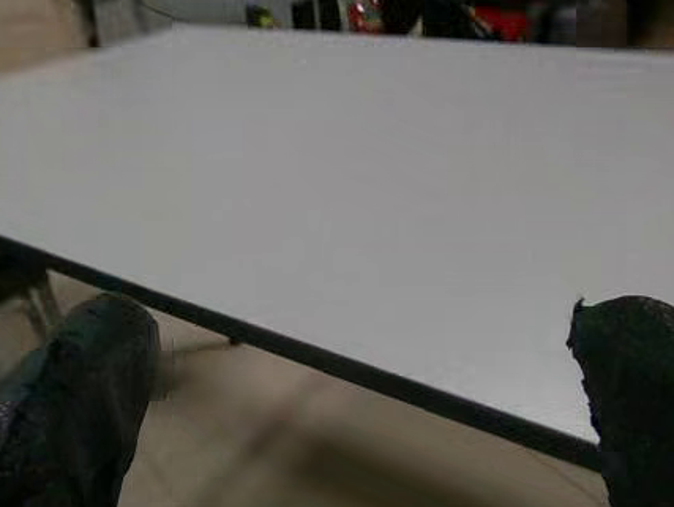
- Please compare the spot at (x=649, y=488) and the spot at (x=453, y=354) and say which is nearer to the camera.
= spot at (x=649, y=488)
- Please report the distance between the lens and the spot at (x=415, y=401). Use centimetres. Round it. Just the number.
= 29
- what is distance of the spot at (x=308, y=327) to the camera
Use centimetres. Round it. Just the number.
= 32
- Please tell me the depth of the spot at (x=27, y=414) as seen from the camera. Use centimetres. Round it. Just the number.
= 6
- Need depth of the spot at (x=640, y=394) from the camera. Use centimetres. Round it. Just the number.
= 8
- What distance separates the spot at (x=426, y=332) from the camera? Use centimetres. Round it. Just the number.
= 31
- What distance separates the spot at (x=308, y=327) from the spot at (x=649, y=488)? Use centimetres. Round it. Just the number.
= 25
